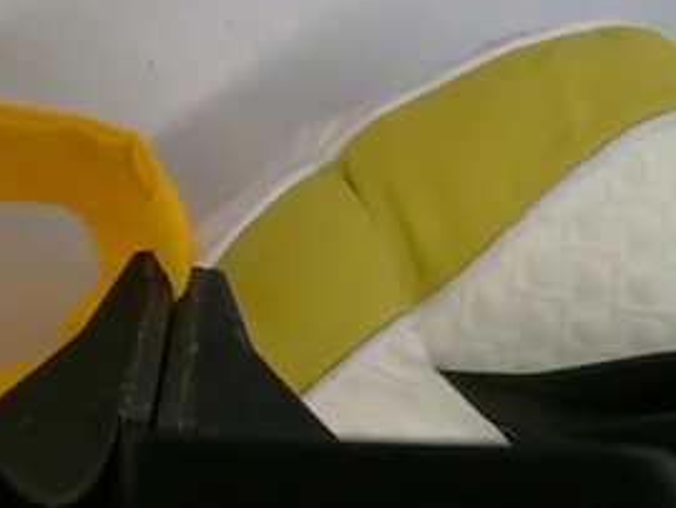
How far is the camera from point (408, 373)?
0.817 feet

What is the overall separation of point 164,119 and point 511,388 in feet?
0.808

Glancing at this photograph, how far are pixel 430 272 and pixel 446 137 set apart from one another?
0.115 feet

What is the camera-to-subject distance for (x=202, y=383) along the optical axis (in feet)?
0.308

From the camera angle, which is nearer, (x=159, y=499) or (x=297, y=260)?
(x=159, y=499)

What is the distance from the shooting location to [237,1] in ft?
1.557

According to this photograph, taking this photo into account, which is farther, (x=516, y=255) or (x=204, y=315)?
(x=516, y=255)

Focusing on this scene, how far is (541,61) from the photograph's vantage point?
0.260 m

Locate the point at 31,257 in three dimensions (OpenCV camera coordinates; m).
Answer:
(-0.131, 0.002, 0.412)

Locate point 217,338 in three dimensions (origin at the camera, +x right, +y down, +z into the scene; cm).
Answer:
(-1.3, 0.9, 10.8)

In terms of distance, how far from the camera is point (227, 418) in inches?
3.39

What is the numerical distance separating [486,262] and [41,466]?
0.191m

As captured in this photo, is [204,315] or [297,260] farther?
[297,260]

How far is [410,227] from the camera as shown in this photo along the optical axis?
25.3 cm

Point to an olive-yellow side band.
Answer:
(496,164)

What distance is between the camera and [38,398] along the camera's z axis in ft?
0.292

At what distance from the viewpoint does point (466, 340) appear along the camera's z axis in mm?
257

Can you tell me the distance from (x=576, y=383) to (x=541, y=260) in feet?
0.113
